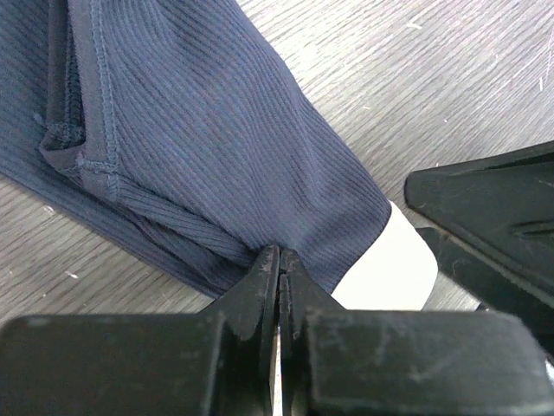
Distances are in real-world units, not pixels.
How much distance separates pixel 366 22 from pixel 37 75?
0.420 ft

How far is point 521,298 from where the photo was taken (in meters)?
0.167

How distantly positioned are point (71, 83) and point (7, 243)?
0.164 ft

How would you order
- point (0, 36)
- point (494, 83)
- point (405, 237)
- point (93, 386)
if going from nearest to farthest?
1. point (93, 386)
2. point (0, 36)
3. point (405, 237)
4. point (494, 83)

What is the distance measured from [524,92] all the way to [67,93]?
252mm

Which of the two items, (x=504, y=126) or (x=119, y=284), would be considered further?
(x=504, y=126)

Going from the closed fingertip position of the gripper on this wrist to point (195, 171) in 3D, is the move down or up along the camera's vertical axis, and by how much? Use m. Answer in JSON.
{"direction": "up", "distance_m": 0.030}

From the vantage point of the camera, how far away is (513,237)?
4.26 inches

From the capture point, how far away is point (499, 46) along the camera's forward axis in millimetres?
211

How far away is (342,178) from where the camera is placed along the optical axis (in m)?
0.148

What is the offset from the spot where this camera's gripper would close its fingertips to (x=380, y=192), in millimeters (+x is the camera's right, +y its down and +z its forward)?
(43, -25, 5)

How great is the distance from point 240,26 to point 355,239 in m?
0.089

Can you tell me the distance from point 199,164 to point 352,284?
0.249 ft

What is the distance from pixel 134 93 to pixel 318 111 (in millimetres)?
76

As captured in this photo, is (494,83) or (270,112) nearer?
(270,112)

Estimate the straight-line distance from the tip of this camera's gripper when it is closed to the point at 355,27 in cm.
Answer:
10.2

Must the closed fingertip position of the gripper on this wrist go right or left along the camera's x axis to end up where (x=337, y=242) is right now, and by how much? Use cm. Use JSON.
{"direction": "right", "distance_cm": 2.4}

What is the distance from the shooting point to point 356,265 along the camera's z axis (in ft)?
0.488

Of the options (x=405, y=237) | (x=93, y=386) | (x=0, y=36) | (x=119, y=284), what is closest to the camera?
(x=93, y=386)

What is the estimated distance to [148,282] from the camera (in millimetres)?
131

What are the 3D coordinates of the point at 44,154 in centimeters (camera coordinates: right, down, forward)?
(-6.6, -1.5, 10.7)

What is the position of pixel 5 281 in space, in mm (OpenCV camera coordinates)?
(-80, 22, 110)

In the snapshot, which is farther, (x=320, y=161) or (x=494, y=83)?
(x=494, y=83)

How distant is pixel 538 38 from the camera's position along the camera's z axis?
231 millimetres

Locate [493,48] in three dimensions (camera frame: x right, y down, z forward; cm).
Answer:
(12.3, -9.1, 20.9)

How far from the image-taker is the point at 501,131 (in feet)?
0.738

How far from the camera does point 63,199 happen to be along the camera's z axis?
4.44 inches
